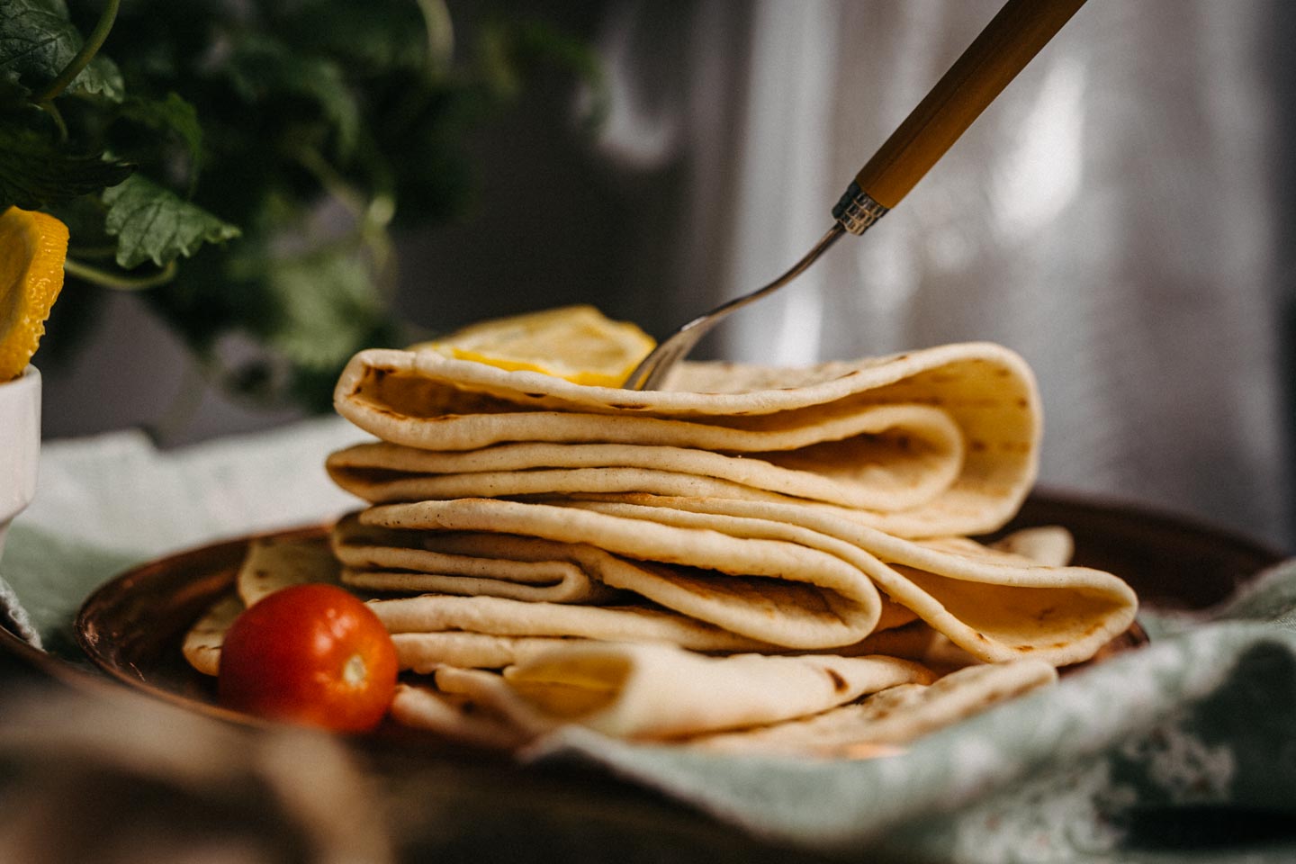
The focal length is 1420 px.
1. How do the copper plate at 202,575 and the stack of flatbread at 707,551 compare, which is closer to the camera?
Pretty sure it's the stack of flatbread.
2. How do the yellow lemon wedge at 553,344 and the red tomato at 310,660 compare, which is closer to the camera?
Pretty sure it's the red tomato.
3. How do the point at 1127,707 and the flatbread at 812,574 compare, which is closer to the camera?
Pretty sure it's the point at 1127,707.
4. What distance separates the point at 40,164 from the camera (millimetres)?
257 millimetres, roughly.
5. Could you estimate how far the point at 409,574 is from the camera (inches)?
Roughly 11.0 inches from the viewpoint.
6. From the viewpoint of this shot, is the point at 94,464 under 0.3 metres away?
Nope
